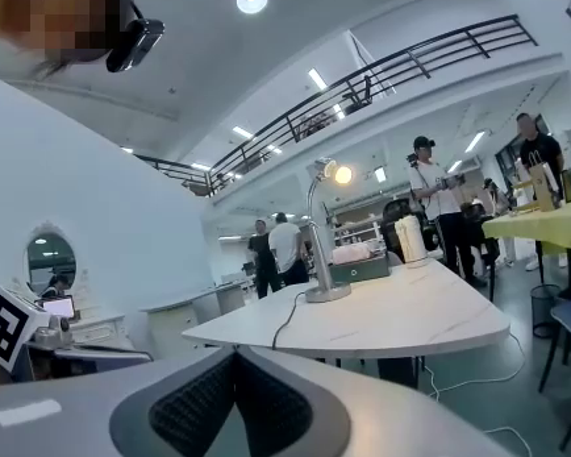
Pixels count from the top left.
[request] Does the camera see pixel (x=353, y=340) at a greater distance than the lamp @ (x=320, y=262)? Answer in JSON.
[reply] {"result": false}
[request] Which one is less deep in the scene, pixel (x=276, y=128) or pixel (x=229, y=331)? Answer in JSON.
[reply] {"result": "pixel (x=229, y=331)"}
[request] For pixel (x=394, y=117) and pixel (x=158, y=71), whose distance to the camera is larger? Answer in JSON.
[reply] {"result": "pixel (x=158, y=71)"}
